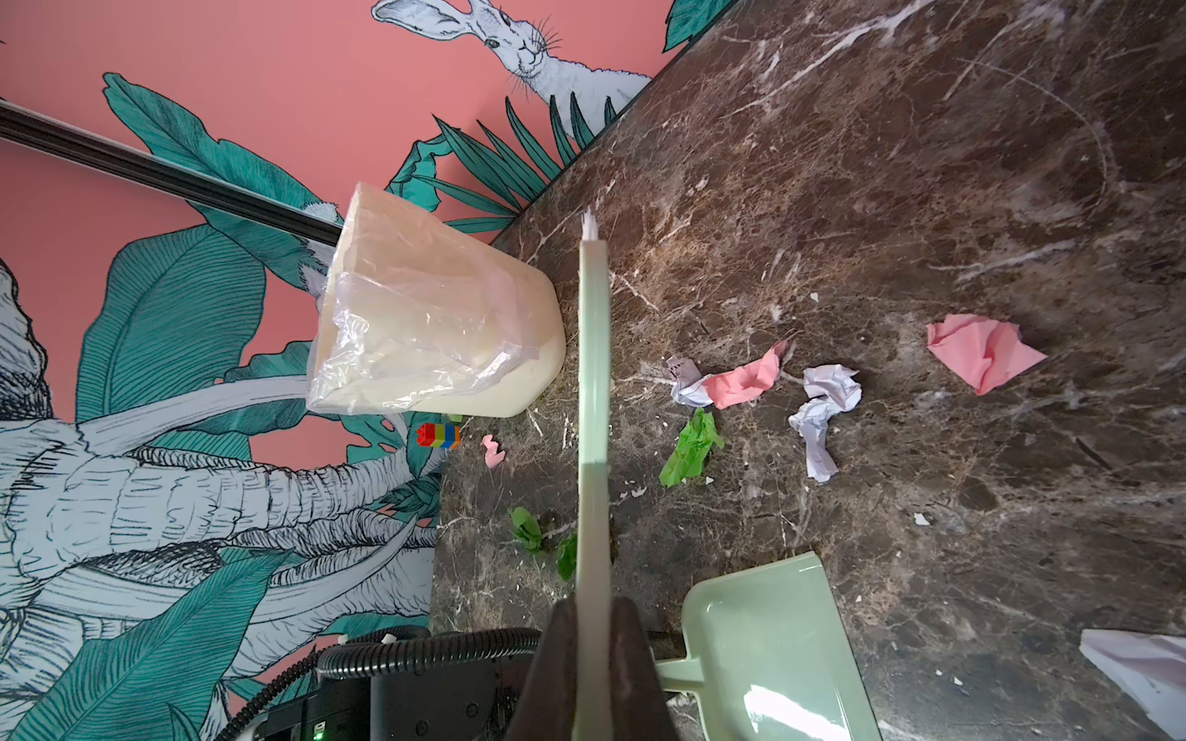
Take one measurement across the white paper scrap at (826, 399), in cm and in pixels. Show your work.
Physical size ≈ 6.9 cm
Edge pixels: (806, 465), (838, 364)
Apparent size = √((838 - 806)² + (465 - 364)²) = 106 px
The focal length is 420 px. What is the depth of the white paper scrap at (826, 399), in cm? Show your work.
Depth = focal length · physical size / apparent size = 420 · 6.9 / 106 = 27.3 cm
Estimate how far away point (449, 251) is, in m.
0.47
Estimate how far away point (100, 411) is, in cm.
61.0
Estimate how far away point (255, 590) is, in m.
0.68
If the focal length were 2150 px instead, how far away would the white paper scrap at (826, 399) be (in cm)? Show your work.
Depth = focal length · physical size / apparent size = 2150 · 6.9 / 106 = 140.0 cm
